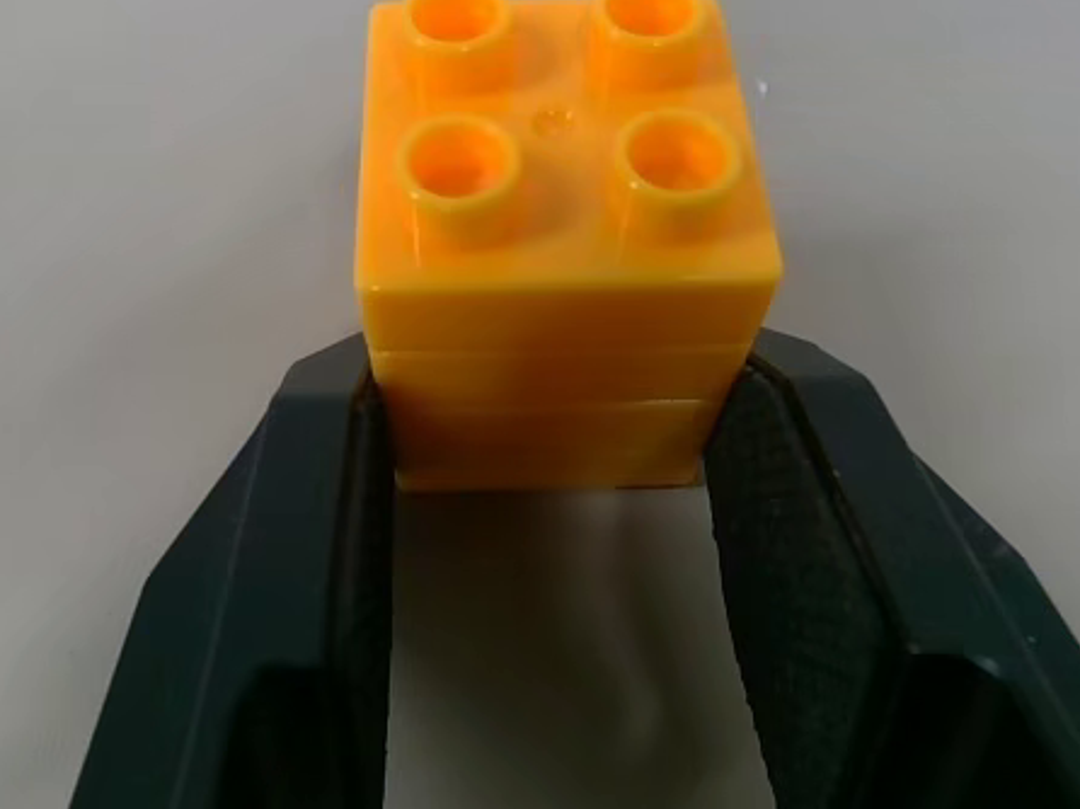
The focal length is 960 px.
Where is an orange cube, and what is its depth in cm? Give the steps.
Location: (563, 231)
Edges: (356, 234), (772, 228)
Apparent span = sqrt((772 - 356)^2 + (234 - 228)^2) = 416 px
Physical span ≈ 3.1 cm
Distance = focal length * physical span / apparent span = 960 * 3.1 / 416 = 7.2 cm
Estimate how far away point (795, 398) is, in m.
0.076
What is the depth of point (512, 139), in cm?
7.2
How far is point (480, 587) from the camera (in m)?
0.091
